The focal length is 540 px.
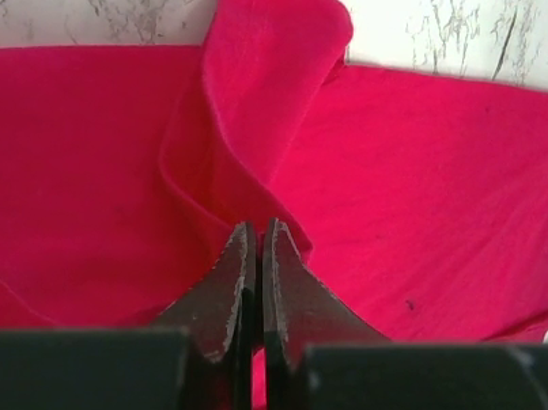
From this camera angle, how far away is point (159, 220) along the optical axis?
0.742 feet

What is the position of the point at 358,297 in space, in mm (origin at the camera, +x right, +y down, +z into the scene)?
(55, 61, 359)

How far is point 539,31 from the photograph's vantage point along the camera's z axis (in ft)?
1.222

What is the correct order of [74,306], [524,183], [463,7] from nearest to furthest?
[74,306]
[463,7]
[524,183]

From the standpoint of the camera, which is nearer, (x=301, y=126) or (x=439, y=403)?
(x=439, y=403)

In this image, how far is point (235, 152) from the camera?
23.4 centimetres

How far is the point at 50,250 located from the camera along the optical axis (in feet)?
0.675

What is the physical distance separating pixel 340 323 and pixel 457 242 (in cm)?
35.8

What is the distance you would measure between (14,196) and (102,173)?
3.3 centimetres

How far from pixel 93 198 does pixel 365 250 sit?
0.189m

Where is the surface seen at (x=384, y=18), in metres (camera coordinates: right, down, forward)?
(0.058, -0.099, 0.278)

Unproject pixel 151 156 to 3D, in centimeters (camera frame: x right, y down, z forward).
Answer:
(-5.0, -2.0, 21.7)

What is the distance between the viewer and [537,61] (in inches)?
15.23

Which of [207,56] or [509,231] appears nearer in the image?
[207,56]

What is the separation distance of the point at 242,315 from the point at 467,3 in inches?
11.56

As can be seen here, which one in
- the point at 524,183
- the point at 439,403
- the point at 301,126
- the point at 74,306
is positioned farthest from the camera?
the point at 524,183

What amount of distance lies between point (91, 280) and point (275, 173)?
0.303 ft

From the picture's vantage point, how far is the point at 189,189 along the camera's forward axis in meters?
0.225

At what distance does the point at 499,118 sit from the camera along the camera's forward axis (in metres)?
0.380

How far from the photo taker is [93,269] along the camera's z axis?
0.215 metres

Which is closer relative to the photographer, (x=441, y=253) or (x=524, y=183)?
(x=441, y=253)

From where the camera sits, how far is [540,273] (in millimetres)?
540
